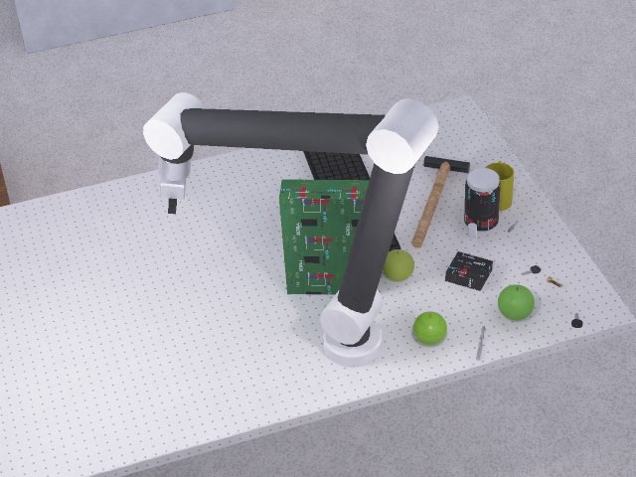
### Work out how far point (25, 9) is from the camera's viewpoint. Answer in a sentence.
That's 485 centimeters.

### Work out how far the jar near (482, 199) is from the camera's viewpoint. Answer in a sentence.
That's 300 centimeters.

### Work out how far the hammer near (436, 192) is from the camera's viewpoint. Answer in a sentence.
That's 314 centimeters.

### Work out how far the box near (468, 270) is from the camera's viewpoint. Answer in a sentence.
That's 293 centimeters.

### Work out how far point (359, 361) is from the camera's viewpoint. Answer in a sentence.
That's 275 centimeters.

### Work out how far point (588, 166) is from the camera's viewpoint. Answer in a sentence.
That's 431 centimeters.

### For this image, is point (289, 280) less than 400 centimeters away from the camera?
yep

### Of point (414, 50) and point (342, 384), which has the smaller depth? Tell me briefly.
Going with point (342, 384).

